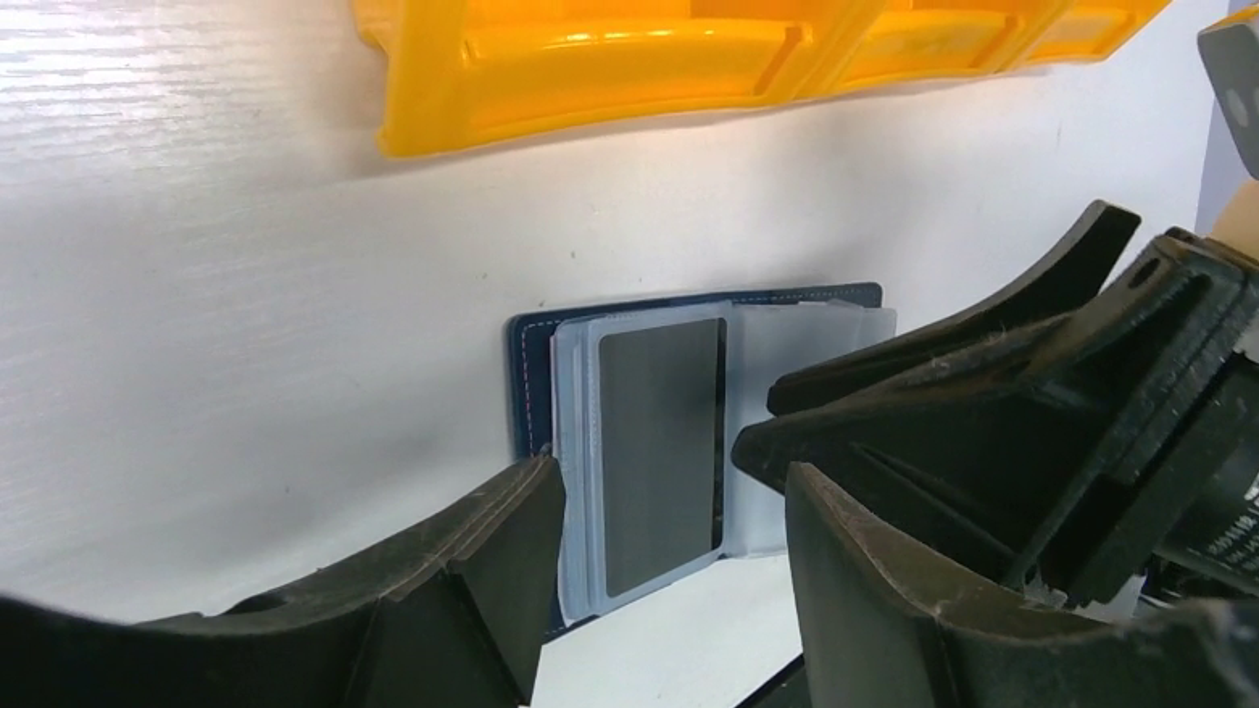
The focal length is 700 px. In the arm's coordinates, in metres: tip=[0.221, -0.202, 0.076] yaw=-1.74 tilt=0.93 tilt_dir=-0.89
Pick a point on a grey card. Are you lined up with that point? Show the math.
Grey card: at (661, 363)
Going straight down, the gripper lands at: (522, 410)
Gap right in the image ≈ 0.047 m
Gap up in the image ≈ 0.008 m
Image right, in the arm's axes = (cos(yaw), sin(yaw)) = (cos(-1.74), sin(-1.74)) = (-0.168, -0.986)
Image up, in the arm's axes = (-sin(yaw), cos(yaw)) = (0.986, -0.168)
Move = gap right × image right + gap up × image up = 0.047 × (-0.168, -0.986) + 0.008 × (0.986, -0.168) = (0.000, -0.048) m
Target = tip + move = (0.221, -0.202) + (0.000, -0.048) = (0.221, -0.250) m
Distance to move = √(0.000² + (-0.048)²) = 0.048 m
Lined up (within 0.02 m)? 0.048 ≥ 0.02, so no
